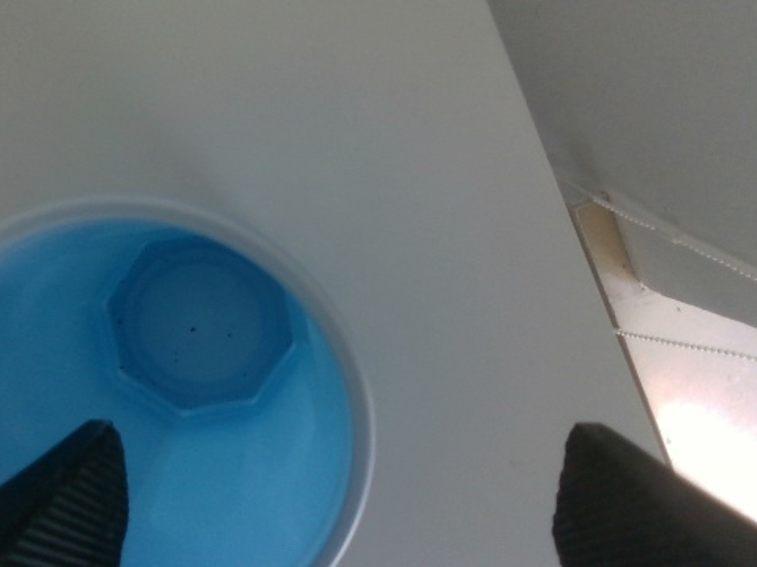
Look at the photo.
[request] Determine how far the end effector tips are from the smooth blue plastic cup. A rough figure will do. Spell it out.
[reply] Nine centimetres.
